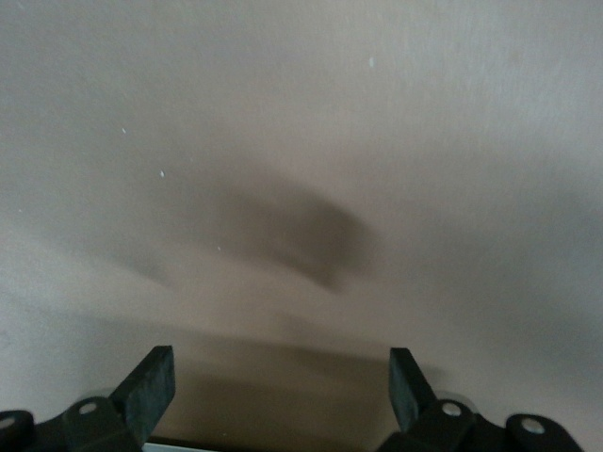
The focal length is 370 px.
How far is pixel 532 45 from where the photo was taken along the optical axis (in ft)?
0.469

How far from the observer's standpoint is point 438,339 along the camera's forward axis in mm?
213

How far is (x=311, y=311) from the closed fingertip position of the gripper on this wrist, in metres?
0.050

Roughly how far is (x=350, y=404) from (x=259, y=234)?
13.8cm

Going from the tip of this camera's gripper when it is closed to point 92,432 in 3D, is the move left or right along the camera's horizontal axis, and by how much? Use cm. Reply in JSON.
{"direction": "left", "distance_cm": 4.6}

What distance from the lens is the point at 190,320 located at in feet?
0.718

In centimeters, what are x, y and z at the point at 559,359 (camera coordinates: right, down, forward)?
(15.1, 7.7, 21.4)

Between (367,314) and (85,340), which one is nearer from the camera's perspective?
(367,314)

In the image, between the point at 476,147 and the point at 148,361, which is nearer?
the point at 148,361

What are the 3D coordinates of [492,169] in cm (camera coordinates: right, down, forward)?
(8.6, -2.8, 16.6)

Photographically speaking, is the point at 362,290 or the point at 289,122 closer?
the point at 289,122

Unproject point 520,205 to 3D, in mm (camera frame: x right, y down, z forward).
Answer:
(103, -12, 173)

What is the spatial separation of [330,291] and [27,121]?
0.170 m

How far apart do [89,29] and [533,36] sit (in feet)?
0.590

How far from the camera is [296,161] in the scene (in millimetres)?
170

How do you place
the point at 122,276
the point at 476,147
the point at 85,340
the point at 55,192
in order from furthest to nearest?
the point at 85,340, the point at 122,276, the point at 55,192, the point at 476,147

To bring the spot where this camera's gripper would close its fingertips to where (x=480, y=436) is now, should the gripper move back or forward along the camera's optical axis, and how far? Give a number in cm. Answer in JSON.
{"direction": "back", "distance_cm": 6.5}

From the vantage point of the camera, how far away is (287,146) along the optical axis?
0.167m

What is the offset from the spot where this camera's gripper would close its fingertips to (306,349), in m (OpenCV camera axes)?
(0.012, 0.011, 0.059)

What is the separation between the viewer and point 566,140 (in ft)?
0.520

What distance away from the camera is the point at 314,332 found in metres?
0.217

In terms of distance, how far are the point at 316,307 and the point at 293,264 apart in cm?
3.1

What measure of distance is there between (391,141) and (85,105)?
14.0cm

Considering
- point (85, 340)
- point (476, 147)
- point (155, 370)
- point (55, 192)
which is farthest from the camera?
point (85, 340)

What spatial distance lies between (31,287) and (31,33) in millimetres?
141

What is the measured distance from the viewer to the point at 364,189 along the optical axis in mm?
175

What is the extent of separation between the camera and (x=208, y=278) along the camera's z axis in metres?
0.204
